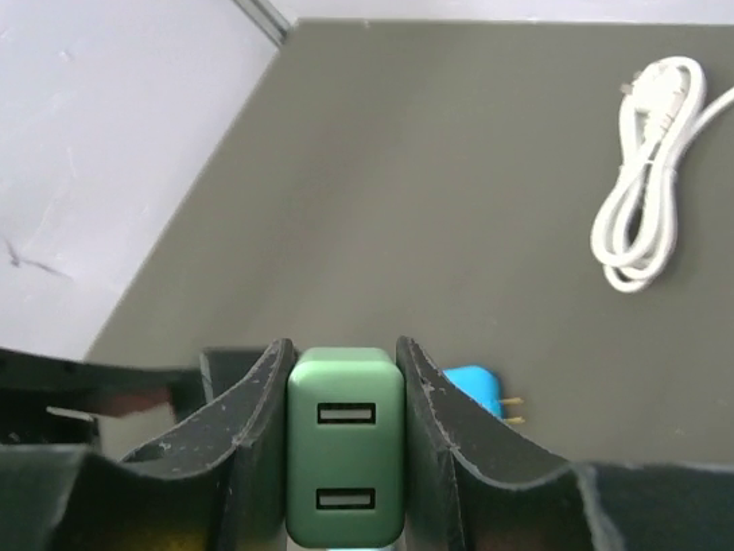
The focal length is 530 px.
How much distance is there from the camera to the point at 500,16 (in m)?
0.51

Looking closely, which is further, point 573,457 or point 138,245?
point 138,245

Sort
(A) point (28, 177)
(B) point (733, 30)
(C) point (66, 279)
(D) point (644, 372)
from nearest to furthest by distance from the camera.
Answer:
(D) point (644, 372), (B) point (733, 30), (A) point (28, 177), (C) point (66, 279)

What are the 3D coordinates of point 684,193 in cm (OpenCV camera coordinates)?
(21.1, -5.4, 34.8)

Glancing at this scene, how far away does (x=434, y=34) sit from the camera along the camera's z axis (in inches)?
22.25

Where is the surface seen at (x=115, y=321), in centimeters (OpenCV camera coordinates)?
(-33.5, 6.1, 69.6)

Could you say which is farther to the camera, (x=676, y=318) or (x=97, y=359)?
(x=97, y=359)

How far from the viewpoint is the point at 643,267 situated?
323 millimetres

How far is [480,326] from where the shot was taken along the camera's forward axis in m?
0.39

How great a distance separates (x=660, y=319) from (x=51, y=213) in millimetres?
704

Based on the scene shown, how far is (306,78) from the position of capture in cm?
67.3

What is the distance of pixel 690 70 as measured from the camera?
1.162 feet

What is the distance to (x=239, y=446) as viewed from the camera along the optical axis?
76 millimetres

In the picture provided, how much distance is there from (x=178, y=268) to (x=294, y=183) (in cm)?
19.2

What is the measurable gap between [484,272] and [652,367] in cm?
13.6

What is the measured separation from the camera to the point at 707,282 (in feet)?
1.05

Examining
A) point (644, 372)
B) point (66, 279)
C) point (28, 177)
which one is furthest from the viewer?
point (66, 279)

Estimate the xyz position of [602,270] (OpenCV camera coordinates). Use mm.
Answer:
(160, -4, 358)

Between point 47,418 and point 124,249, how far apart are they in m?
0.54

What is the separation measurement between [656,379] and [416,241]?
0.22 m

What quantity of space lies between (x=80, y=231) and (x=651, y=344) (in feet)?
2.29

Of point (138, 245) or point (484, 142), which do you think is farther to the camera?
point (138, 245)

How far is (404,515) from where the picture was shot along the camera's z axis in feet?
0.15
